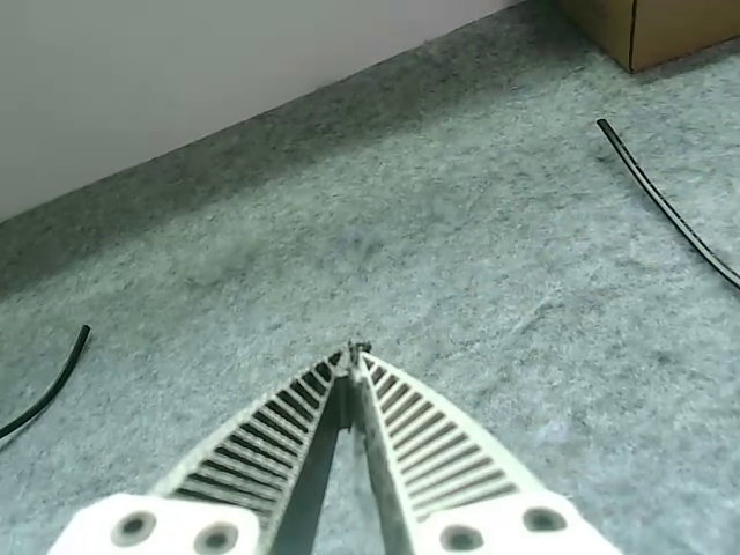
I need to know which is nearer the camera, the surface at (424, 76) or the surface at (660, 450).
surface at (660, 450)
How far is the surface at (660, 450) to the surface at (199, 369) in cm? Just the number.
21.3
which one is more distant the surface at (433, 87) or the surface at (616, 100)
surface at (433, 87)
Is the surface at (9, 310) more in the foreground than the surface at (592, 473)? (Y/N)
N
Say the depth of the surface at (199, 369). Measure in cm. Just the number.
27.5
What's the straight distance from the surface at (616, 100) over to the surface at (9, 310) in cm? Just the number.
42.3
